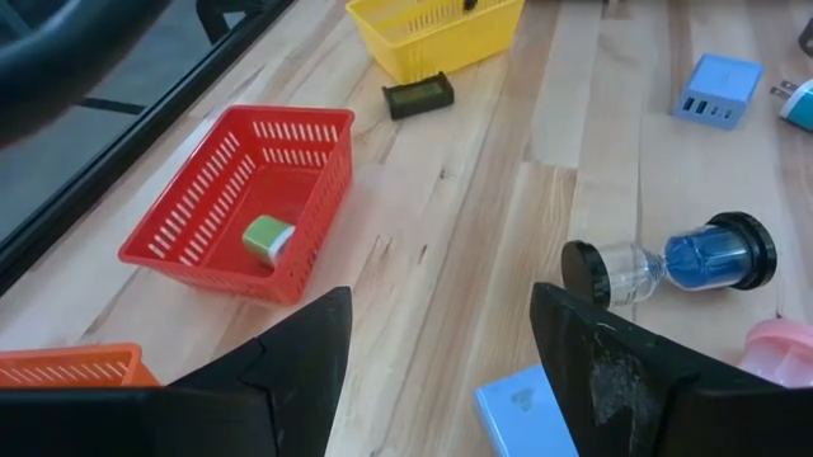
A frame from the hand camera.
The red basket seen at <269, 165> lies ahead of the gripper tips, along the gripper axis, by 10.4 inches.
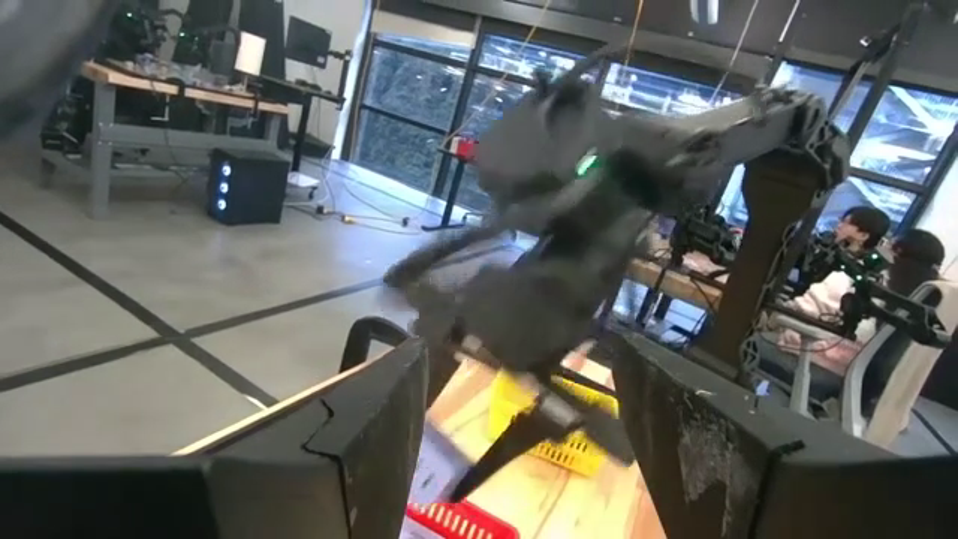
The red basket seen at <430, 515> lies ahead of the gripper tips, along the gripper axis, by 7.8 inches.
